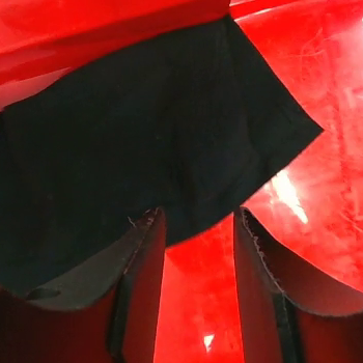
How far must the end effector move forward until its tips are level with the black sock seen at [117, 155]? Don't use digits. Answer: Four centimetres.
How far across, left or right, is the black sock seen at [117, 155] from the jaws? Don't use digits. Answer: Four centimetres left.
